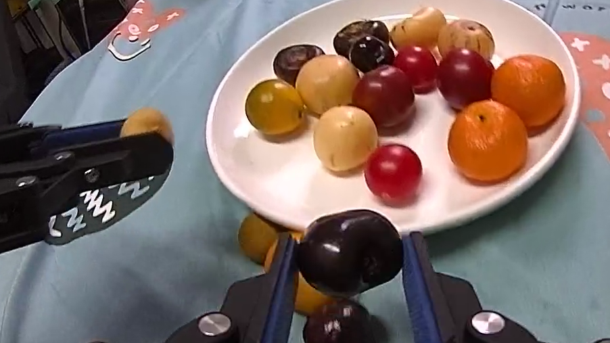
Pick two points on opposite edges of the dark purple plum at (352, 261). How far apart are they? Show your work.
Real size ~ 2.5 cm
Edge pixels: (333, 214), (365, 291)
Apparent size = sqrt((365 - 333)**2 + (291 - 214)**2) = 83 px
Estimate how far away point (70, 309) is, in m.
0.22
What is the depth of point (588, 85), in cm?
26.9
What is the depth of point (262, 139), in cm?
29.2
